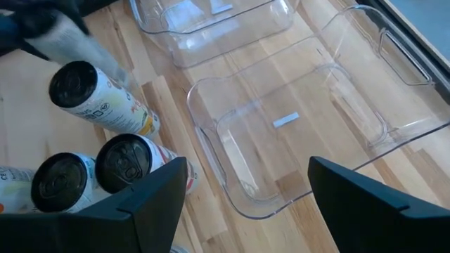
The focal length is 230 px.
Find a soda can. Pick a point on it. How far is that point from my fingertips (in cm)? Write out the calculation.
Where the fingertips would meet: pixel (251, 165), depth ≈ 10.9 cm
Soda can: pixel (66, 190), depth ≈ 20.1 cm
Ahead = object depth - fingertip depth = 20.1 - 10.9 = 9.2 cm
Right of the fingertips ≈ -15.5 cm
Down from the fingertips ≈ 3.9 cm
Straight-line distance = √(ahead² + right² + down²) = √(9.2² + (-15.5)² + 3.9²) = 18.4 cm
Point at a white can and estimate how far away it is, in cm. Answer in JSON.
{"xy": [16, 178], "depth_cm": 23.7}
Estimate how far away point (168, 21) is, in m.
0.443
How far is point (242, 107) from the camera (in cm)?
36.8
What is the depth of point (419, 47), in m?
0.343
